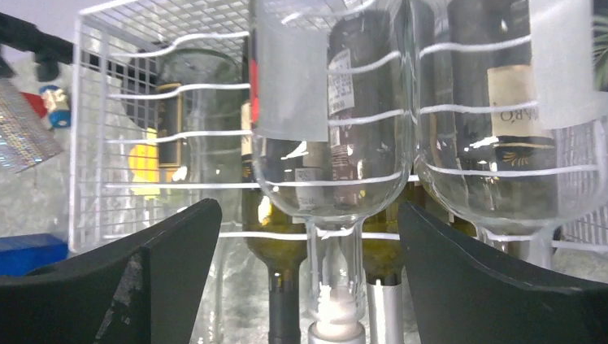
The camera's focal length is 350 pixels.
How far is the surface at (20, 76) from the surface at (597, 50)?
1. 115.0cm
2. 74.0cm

2. 74.0cm

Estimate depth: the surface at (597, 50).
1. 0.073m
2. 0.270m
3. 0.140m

3. 0.140m

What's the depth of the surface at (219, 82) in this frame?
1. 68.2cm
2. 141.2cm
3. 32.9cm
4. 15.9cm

3. 32.9cm

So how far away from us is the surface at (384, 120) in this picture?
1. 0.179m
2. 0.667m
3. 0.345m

1. 0.179m

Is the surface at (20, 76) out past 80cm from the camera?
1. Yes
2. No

2. No

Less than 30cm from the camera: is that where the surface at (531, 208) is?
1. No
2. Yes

2. Yes

